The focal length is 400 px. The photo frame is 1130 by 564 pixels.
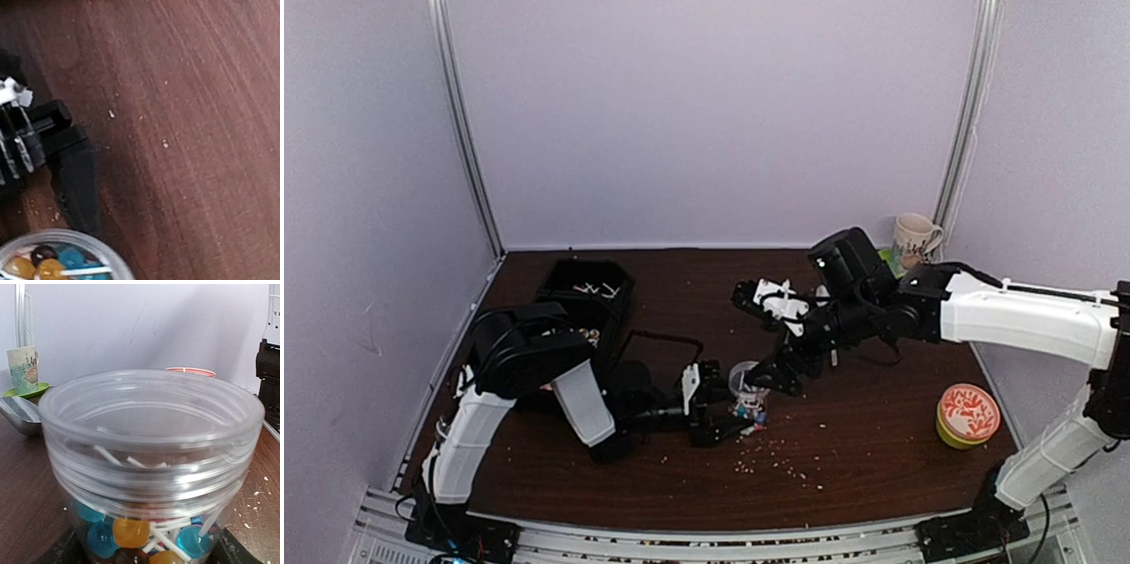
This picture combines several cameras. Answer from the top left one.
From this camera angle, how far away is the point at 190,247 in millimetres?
286

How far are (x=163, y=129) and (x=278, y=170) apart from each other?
0.11m

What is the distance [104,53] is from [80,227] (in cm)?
16.8

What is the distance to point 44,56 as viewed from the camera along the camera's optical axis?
0.31 metres

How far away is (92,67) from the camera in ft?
1.04

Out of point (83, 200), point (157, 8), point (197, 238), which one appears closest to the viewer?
point (83, 200)

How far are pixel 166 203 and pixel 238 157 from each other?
0.244ft

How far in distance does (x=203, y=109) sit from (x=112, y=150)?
0.09m

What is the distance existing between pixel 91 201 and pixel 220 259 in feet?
0.43

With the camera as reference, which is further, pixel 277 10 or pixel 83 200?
pixel 277 10

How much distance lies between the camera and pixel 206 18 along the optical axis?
36.7 cm

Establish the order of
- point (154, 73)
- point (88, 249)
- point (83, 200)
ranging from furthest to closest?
1. point (154, 73)
2. point (83, 200)
3. point (88, 249)

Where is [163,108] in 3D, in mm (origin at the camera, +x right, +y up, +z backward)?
(18, 25, -321)

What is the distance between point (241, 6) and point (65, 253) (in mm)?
308

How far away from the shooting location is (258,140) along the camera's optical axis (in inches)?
13.08

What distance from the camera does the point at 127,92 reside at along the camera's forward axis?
31.8 cm

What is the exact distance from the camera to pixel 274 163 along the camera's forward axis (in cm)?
32.8

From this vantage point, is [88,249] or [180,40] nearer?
[88,249]

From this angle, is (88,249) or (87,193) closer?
(88,249)

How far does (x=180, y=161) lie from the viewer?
30.8 centimetres

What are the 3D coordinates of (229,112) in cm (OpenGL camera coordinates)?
(7.7, 2.3, -33.5)

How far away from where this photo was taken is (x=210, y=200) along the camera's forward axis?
0.993 ft

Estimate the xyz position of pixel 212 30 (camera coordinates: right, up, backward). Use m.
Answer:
(0.070, 0.102, -0.363)
